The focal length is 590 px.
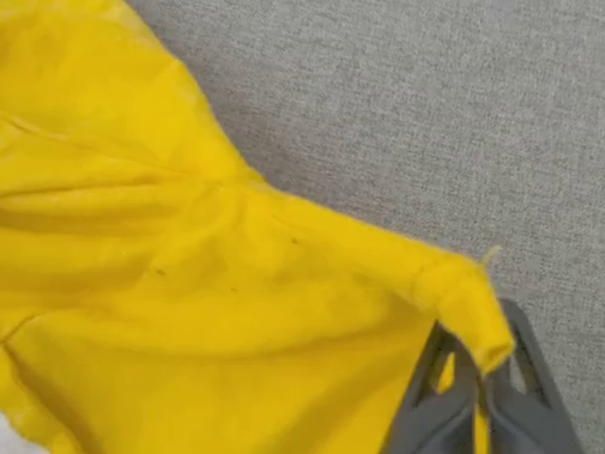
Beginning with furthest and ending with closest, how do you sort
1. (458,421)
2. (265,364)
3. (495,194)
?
(495,194), (265,364), (458,421)

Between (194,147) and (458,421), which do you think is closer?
(458,421)

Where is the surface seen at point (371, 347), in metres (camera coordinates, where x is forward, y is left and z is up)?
(0.123, -0.014, -0.025)

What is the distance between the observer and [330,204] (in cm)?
16.7

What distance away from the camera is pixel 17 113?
0.166m

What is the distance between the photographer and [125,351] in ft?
0.463

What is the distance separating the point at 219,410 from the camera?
131mm

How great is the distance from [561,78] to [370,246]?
10.5 cm

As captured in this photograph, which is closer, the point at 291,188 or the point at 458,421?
the point at 458,421

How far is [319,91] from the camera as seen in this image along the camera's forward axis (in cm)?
18.2

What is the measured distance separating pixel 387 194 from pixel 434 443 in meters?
0.103

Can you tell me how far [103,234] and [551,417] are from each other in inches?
4.35

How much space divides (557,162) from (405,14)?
0.070 meters

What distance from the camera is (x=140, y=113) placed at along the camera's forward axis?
0.153 meters

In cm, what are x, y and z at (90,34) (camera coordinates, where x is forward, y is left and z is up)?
(16.5, 5.0, 4.7)

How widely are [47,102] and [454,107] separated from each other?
104 mm

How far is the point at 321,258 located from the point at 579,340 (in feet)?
0.241

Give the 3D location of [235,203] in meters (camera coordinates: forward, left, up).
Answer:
(0.134, 0.013, 0.005)

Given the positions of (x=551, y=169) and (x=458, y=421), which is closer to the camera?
(x=458, y=421)

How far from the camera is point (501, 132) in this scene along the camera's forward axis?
0.169 m

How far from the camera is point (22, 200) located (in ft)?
0.495

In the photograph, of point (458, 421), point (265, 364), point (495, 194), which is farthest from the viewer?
point (495, 194)

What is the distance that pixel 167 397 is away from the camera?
136 mm
